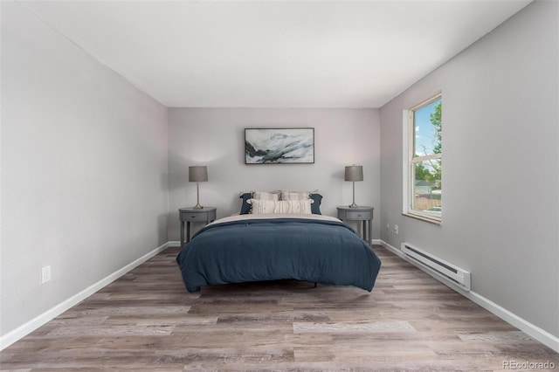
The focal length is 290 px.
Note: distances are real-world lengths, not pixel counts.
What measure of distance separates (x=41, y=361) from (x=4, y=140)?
1.43m

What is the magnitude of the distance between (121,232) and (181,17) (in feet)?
8.01

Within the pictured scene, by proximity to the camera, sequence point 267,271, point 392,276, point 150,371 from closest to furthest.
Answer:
point 150,371 → point 267,271 → point 392,276

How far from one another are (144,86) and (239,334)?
3245 mm

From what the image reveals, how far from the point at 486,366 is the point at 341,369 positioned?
2.80 feet

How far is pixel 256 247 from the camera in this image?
2.72m

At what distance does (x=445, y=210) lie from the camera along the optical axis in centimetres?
306

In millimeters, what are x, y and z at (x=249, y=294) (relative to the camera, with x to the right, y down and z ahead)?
(-290, 1046, 2805)

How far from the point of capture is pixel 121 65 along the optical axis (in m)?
3.09

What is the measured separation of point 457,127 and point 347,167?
6.27ft

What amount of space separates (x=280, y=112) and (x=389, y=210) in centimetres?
237

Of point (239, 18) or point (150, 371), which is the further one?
point (239, 18)

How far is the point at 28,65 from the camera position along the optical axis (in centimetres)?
212

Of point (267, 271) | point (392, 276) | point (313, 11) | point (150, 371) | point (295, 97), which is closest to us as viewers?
point (150, 371)

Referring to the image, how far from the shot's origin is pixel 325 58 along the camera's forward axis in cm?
293

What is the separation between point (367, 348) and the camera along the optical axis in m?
1.88

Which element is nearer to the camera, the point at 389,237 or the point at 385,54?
the point at 385,54

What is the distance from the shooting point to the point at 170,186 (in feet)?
16.0

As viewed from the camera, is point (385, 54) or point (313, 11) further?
point (385, 54)

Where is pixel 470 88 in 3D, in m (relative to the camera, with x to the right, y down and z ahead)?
(1.74, -0.89, 2.66)

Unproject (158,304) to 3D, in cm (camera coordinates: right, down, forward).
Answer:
(-108, 105, 259)

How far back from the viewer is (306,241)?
108 inches

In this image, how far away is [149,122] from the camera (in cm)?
420
